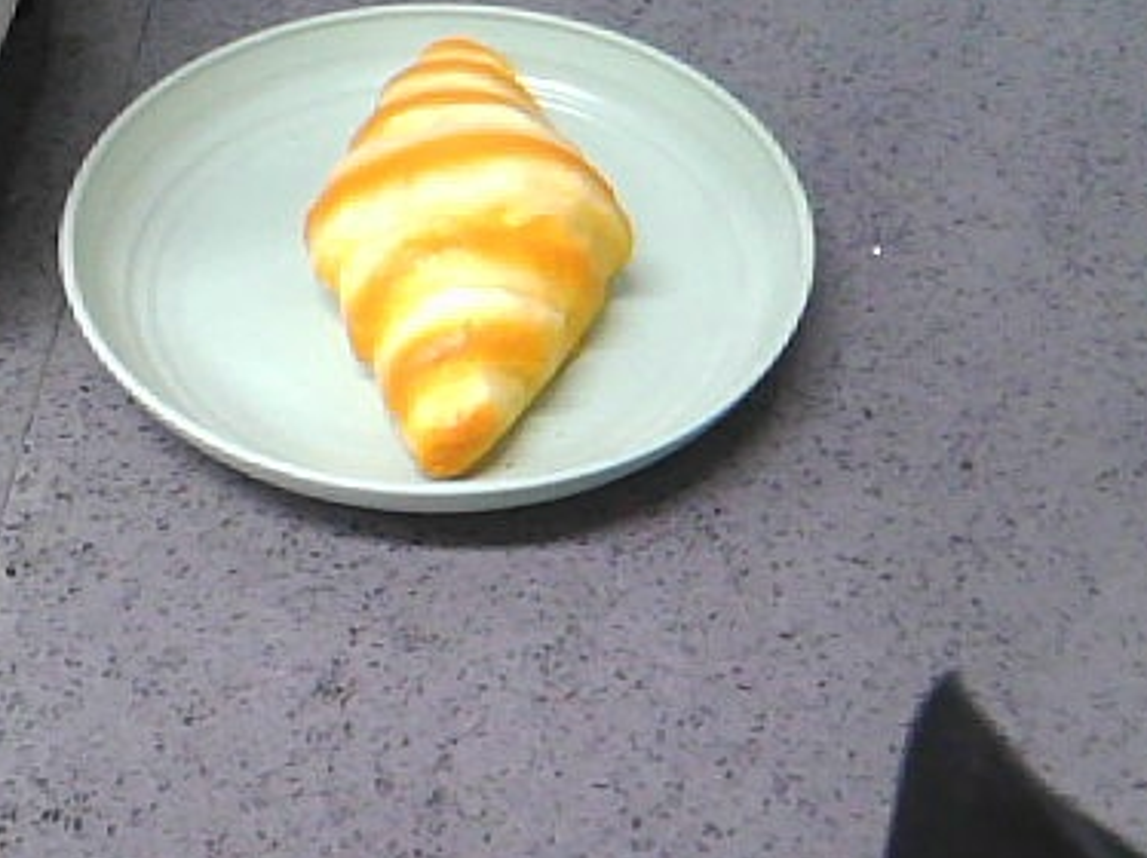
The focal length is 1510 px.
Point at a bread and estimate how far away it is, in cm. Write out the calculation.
Pixel: (464, 237)
Edge pixels: (349, 341), (578, 150)
Apparent span = √((578 - 349)² + (341 - 150)²) = 298 px
True span ≈ 7.4 cm
Distance from the camera = focal length · true span / apparent span = 1510 · 7.4 / 298 = 37.5 cm
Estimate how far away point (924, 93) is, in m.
0.476
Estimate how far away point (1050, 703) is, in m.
0.329
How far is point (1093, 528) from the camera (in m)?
0.361
